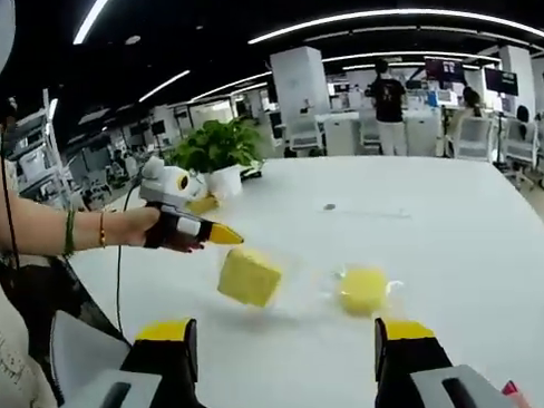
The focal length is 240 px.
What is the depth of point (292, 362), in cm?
29.4
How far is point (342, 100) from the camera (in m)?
5.106
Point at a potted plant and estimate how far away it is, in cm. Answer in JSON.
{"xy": [220, 148], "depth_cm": 82.0}
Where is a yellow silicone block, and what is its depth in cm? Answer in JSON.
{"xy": [250, 280], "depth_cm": 34.6}
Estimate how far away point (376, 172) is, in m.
0.898
